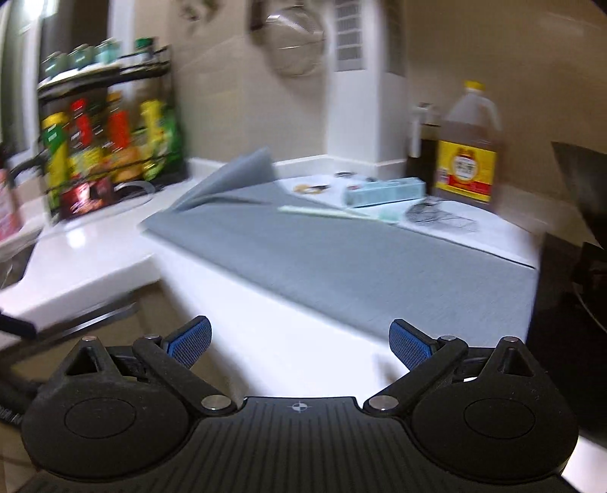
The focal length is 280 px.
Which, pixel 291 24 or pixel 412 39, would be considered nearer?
pixel 291 24

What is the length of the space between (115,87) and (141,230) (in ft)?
2.084

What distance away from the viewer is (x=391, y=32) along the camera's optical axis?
0.459 meters

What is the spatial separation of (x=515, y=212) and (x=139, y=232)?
2.360 feet

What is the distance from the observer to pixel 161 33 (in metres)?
0.638

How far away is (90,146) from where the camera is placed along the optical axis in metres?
0.527

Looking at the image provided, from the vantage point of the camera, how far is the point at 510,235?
32.8cm

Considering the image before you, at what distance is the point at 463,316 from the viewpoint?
20.5cm

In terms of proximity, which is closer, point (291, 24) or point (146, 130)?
point (291, 24)

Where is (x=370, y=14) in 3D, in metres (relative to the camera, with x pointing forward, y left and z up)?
(0.420, -0.142, 0.490)

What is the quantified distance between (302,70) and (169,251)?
456 mm

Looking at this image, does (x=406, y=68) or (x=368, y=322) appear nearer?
(x=368, y=322)

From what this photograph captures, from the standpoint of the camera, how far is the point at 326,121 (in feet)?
2.026

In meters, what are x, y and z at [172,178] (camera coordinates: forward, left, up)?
(0.702, 0.354, 0.203)

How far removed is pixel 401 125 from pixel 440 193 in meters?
0.192

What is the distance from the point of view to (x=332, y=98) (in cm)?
57.9

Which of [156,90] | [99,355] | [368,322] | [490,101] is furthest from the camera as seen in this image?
[156,90]

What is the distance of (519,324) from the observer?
7.29 inches

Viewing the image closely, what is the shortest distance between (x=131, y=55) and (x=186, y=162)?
1.248 ft

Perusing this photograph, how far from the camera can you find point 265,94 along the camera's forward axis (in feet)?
1.641

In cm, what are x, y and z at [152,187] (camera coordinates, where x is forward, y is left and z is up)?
(64.1, 38.0, 16.5)

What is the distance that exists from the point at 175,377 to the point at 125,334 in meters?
0.381

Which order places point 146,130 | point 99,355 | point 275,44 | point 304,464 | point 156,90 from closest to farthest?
1. point 304,464
2. point 99,355
3. point 275,44
4. point 146,130
5. point 156,90
